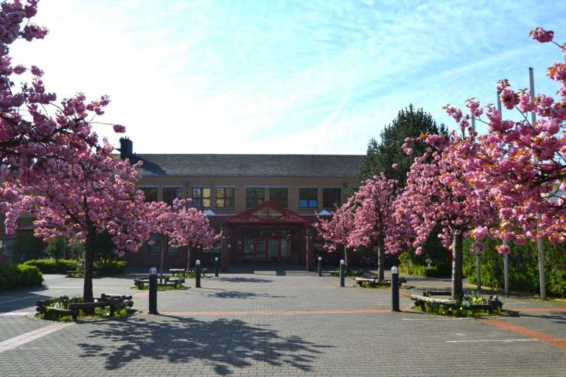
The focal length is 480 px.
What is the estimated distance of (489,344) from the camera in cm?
932

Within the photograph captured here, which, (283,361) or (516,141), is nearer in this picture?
(516,141)

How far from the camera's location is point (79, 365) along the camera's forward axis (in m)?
7.80

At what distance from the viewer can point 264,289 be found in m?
20.8

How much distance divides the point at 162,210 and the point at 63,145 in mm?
17936

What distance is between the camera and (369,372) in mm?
7406

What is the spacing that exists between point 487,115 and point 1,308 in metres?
14.8

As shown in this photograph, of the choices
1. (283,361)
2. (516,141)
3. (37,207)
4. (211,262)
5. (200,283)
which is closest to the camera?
(516,141)

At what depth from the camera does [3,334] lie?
1036cm

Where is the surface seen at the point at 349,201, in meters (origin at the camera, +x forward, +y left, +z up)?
(28.25, -3.92, -0.76)

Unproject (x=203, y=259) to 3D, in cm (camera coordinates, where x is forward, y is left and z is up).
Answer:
(4012, 667, -593)

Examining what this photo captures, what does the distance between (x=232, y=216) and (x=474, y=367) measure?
104 feet

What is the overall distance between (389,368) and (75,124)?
21.3ft

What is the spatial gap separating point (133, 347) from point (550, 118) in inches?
316

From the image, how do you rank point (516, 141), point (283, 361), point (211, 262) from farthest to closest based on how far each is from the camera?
point (211, 262), point (283, 361), point (516, 141)

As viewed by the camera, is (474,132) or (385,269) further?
(385,269)

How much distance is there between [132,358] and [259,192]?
113 feet

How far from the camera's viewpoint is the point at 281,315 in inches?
515

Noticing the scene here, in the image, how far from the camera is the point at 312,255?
34.4 metres

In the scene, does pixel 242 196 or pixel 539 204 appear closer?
pixel 539 204

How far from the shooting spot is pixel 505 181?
692 cm

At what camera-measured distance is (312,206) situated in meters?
42.8

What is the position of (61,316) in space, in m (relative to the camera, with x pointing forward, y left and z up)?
(12.50, 5.75, -3.34)
